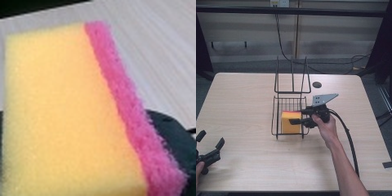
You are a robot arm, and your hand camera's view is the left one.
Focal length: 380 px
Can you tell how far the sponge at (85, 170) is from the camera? roughly 5.8 cm
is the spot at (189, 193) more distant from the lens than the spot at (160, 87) no
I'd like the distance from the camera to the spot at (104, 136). roughly 6.4 cm
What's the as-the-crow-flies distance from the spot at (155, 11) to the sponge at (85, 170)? roughly 43.0 cm
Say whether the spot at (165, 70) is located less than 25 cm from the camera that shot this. no
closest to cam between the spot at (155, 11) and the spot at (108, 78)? the spot at (108, 78)
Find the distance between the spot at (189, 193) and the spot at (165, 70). roughly 29.1 cm
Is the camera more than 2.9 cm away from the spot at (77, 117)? yes
